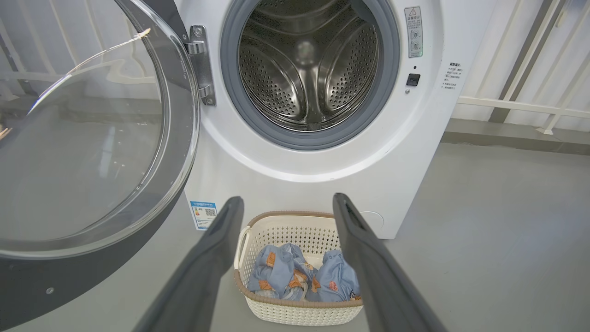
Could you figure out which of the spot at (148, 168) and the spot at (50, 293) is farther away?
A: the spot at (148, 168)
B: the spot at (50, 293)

A

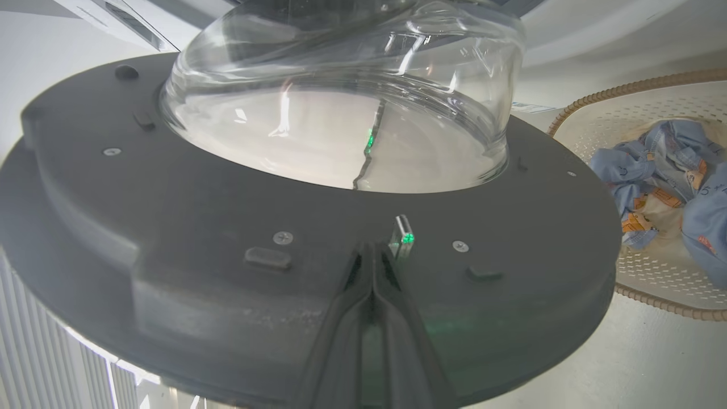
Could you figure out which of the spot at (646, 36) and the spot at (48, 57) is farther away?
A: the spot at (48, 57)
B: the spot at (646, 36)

A

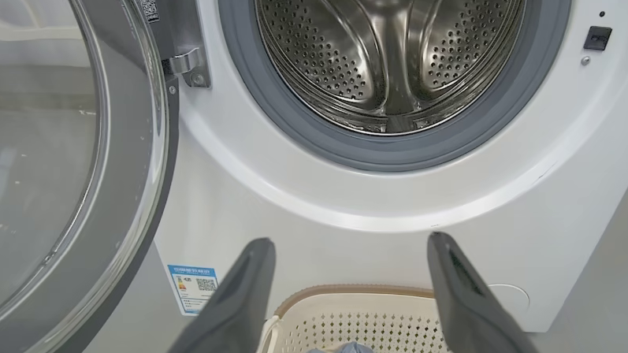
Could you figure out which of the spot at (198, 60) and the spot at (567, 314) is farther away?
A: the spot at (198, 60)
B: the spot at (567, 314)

B

